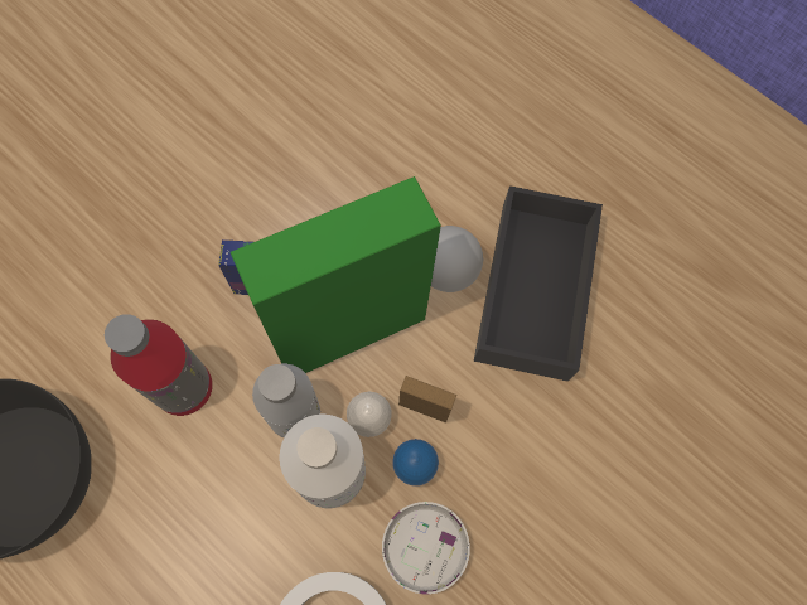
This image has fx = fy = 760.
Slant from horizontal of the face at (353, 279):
90°
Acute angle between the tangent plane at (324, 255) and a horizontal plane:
0°
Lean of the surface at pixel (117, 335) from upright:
90°
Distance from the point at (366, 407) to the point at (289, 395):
104 millimetres
